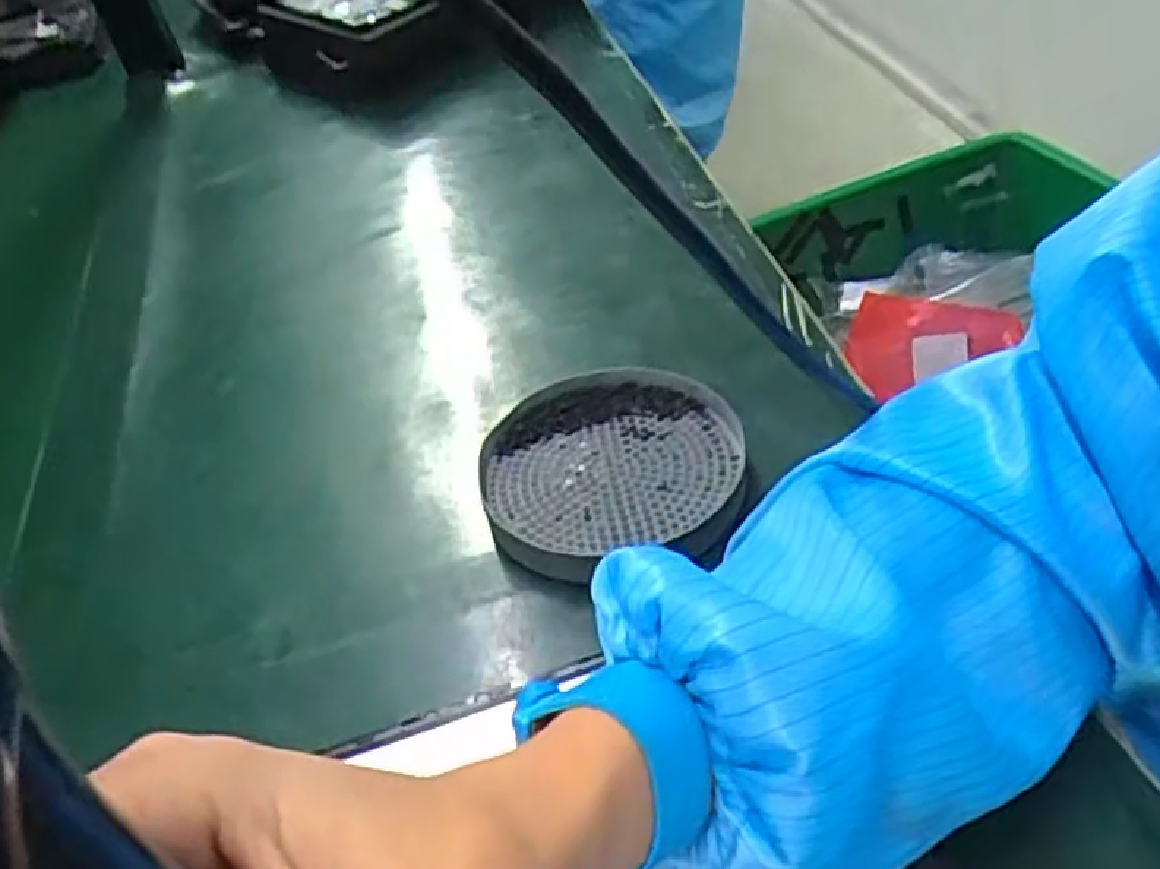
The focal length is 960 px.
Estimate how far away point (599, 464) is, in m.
0.410
